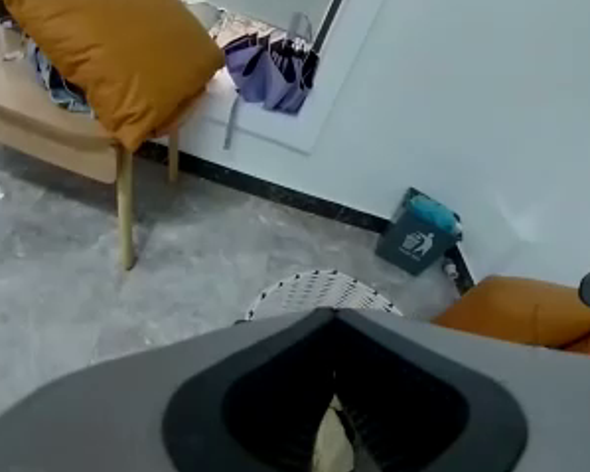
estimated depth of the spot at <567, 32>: 53.8 cm
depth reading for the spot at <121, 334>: 71.9 cm
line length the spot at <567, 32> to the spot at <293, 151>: 98.5 cm
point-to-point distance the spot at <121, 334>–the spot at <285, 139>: 72.4 cm
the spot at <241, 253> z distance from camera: 95.7 cm
